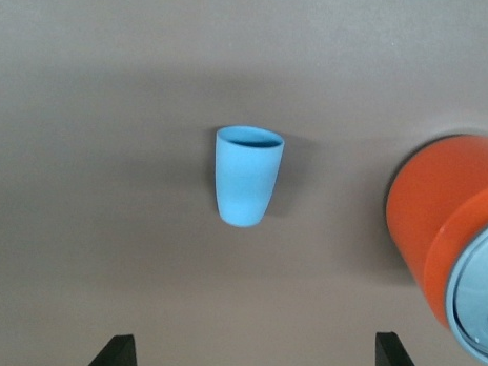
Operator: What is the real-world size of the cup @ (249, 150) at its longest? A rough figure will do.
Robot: around 12 centimetres
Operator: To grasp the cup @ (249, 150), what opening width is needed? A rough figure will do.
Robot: around 7 centimetres
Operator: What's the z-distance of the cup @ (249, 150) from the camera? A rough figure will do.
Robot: around 43 centimetres
